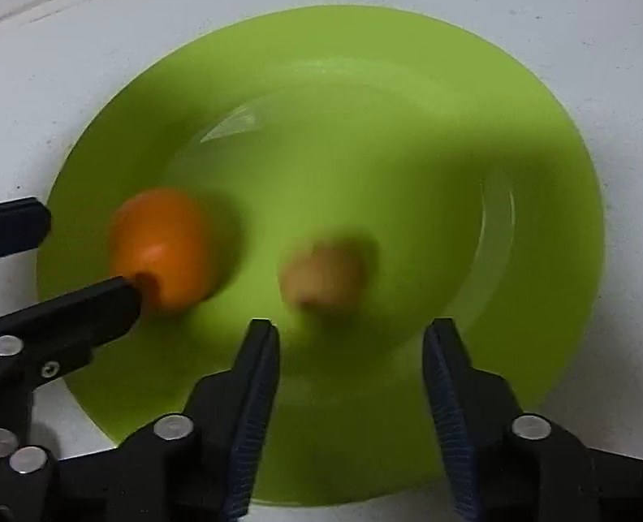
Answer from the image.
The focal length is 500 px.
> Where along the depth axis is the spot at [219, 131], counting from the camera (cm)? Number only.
21.7
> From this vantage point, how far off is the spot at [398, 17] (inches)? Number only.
8.6
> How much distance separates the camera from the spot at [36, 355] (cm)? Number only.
10.3
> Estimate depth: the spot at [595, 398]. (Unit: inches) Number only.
5.8
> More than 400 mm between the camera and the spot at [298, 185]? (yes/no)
No.
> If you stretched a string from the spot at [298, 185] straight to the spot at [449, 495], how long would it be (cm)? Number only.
12.8
